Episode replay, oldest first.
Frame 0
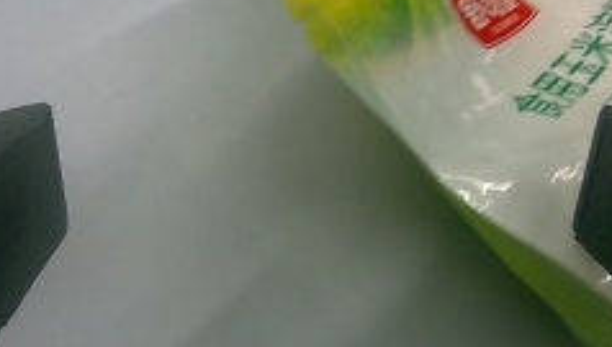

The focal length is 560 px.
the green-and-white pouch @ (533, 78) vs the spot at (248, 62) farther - the spot at (248, 62)
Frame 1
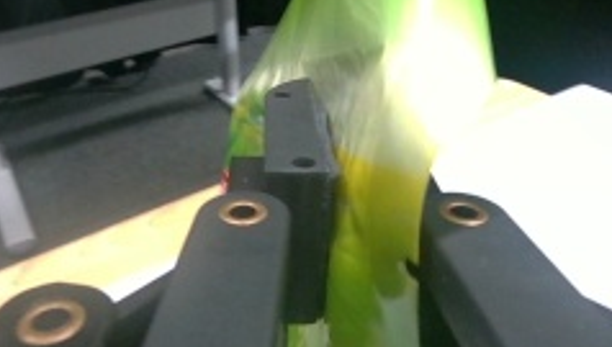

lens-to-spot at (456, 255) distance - 7 centimeters
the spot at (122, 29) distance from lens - 160 centimeters
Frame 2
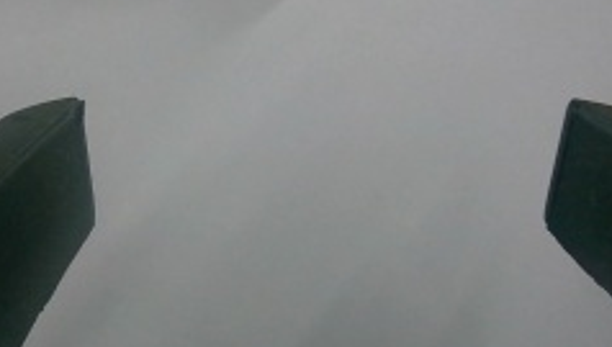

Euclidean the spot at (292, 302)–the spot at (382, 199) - 4 centimeters
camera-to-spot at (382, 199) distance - 17 centimeters
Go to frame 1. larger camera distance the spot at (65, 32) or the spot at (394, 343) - the spot at (65, 32)
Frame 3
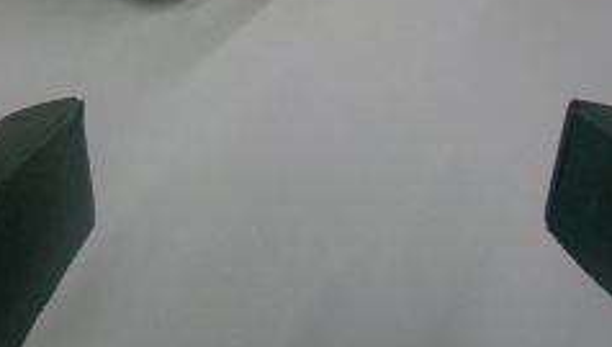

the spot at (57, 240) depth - 9 centimeters
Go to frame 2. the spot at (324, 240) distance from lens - 16 centimeters
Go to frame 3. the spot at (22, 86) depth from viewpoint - 21 centimeters
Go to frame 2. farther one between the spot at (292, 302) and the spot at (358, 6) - the spot at (358, 6)
